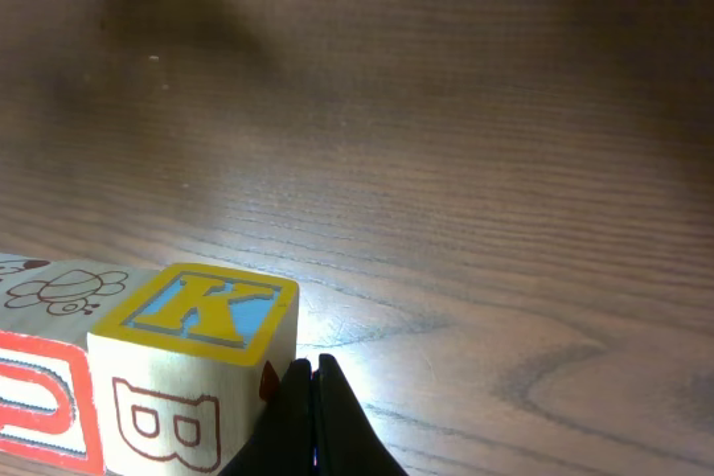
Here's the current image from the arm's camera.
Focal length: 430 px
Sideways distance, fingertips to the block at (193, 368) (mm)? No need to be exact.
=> 19 millimetres left
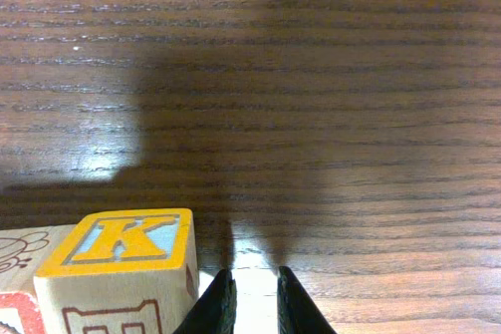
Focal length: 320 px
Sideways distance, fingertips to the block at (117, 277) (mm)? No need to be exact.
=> 27 millimetres left
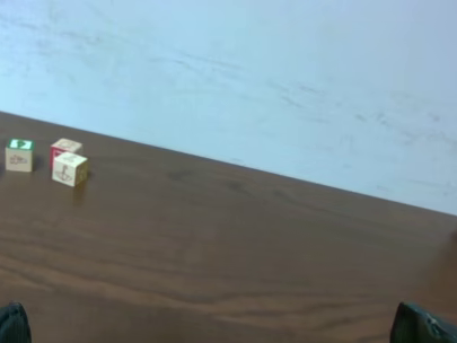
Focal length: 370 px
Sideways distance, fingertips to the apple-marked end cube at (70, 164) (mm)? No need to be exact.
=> 164 millimetres left
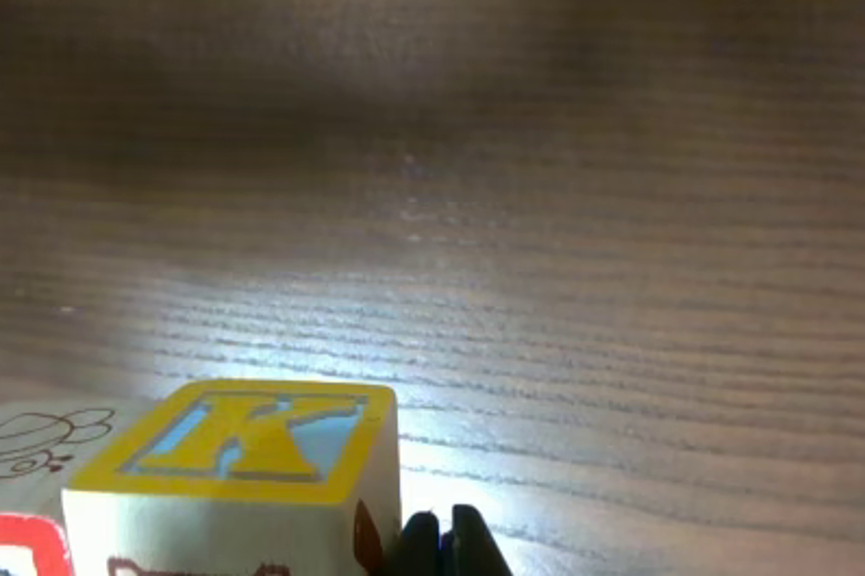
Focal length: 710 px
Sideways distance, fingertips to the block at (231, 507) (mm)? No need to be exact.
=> 20 millimetres left
